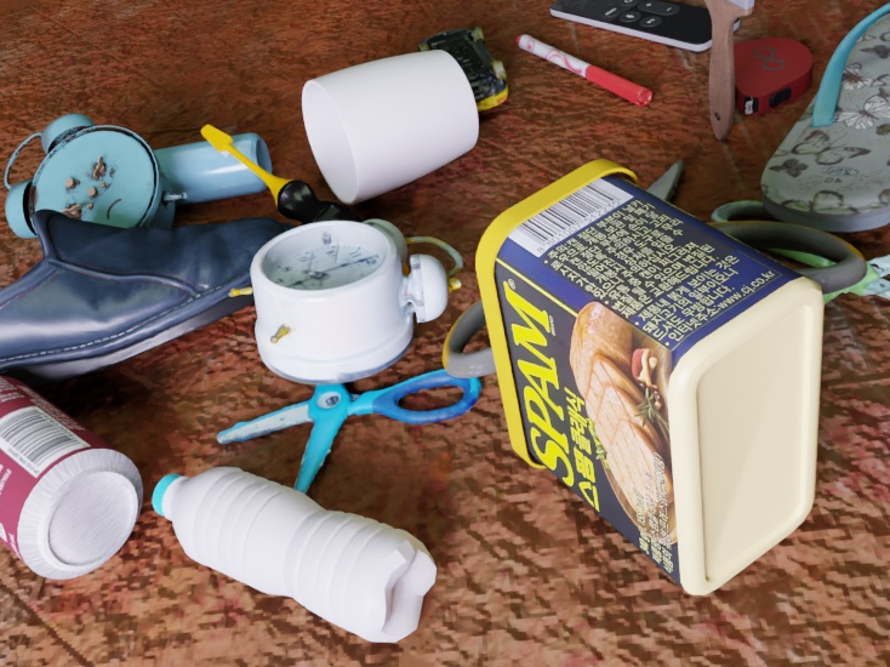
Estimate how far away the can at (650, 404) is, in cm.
42.8
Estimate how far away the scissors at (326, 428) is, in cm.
55.7
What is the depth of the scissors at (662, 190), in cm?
55.9
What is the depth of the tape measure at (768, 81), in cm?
68.8
